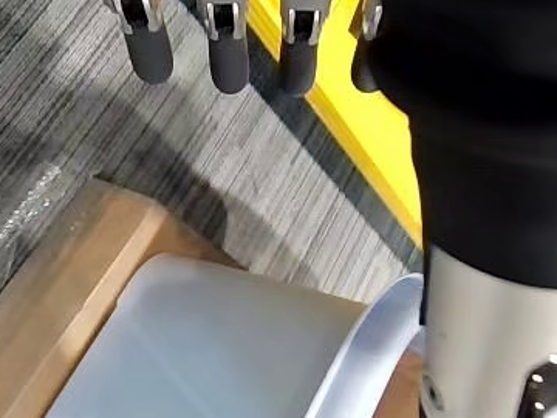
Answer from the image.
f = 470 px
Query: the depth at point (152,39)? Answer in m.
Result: The depth is 0.141 m.
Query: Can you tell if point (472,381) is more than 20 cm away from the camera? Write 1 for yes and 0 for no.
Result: 0
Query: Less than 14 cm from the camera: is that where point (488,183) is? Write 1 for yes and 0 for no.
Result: 1
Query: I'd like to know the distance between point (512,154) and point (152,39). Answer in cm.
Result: About 11.4 cm, straight-line.
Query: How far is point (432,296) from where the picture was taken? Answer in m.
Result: Estimated at 0.098 m.
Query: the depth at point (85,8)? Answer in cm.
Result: Maybe 55.0 cm.
